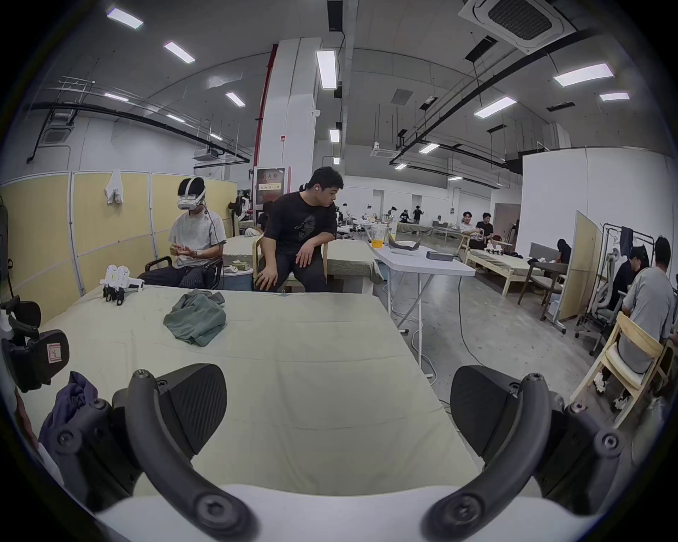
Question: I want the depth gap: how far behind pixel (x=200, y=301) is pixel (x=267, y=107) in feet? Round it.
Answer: about 8 feet

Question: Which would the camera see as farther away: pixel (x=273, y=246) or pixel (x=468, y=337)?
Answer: pixel (x=468, y=337)

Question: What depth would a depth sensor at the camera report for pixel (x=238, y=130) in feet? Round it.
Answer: about 23 feet

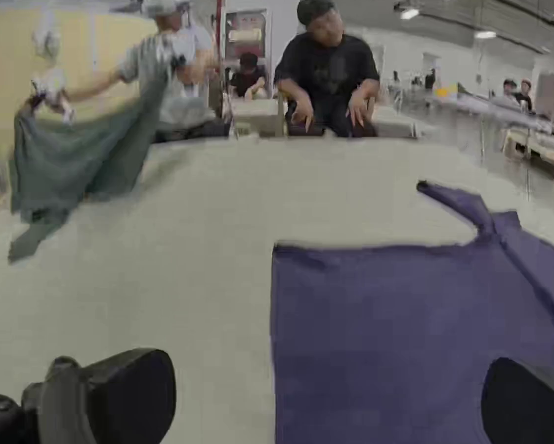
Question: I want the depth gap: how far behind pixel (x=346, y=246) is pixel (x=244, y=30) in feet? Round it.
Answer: about 9 feet

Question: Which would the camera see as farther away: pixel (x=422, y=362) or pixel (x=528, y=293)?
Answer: pixel (x=528, y=293)

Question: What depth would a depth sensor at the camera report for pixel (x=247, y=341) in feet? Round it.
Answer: about 1 foot

